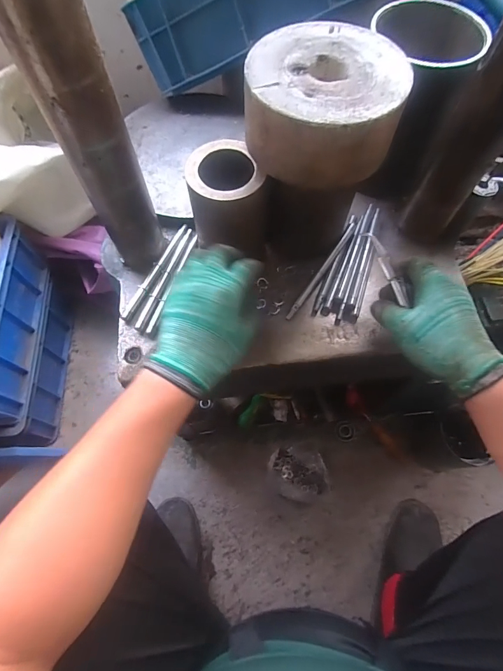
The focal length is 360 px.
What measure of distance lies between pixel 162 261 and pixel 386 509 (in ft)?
2.27

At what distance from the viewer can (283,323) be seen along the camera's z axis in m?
0.45

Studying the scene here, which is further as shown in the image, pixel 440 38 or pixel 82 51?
pixel 440 38

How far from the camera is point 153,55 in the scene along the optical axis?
54.1 centimetres

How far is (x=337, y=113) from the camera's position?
296 mm

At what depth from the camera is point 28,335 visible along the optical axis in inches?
29.68

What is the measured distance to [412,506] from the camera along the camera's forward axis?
2.414 feet

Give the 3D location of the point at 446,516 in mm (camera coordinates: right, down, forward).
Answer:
(413, 385, 768)

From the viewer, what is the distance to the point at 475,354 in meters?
0.32

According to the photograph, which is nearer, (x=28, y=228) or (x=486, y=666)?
(x=486, y=666)

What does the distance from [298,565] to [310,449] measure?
22.8cm

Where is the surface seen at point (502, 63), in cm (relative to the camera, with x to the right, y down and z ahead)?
(22.3, -24.1, 32.1)

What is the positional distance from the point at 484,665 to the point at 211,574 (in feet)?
1.70

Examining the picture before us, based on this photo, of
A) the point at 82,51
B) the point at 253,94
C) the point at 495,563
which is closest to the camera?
the point at 82,51

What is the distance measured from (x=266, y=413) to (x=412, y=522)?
35.7 cm

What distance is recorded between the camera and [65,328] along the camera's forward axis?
0.90 meters

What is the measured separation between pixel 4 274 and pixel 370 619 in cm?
95.9

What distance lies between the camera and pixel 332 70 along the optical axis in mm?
324

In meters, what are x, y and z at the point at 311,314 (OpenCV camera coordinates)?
(0.077, -0.028, 0.466)

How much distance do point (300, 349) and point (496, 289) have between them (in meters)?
0.37

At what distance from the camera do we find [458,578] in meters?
0.40

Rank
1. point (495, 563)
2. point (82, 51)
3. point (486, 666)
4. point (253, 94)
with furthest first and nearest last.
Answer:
point (495, 563) → point (486, 666) → point (253, 94) → point (82, 51)

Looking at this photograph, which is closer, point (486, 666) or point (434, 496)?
point (486, 666)
